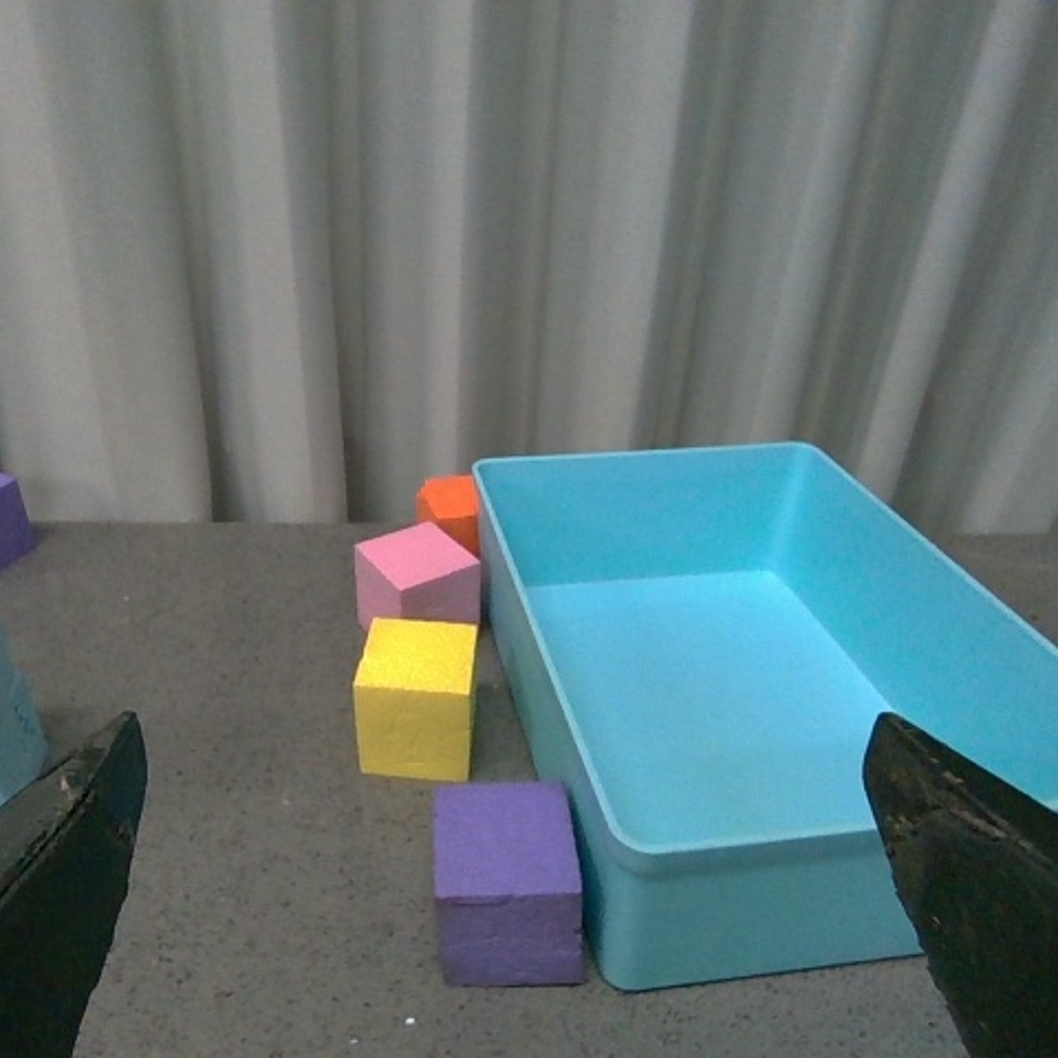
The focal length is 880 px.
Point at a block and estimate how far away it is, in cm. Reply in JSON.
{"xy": [505, 843], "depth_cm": 36.1}
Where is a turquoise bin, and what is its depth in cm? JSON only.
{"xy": [715, 616], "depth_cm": 59.5}
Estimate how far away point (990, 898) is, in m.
0.080
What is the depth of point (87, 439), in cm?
69.5
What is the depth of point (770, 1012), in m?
0.358
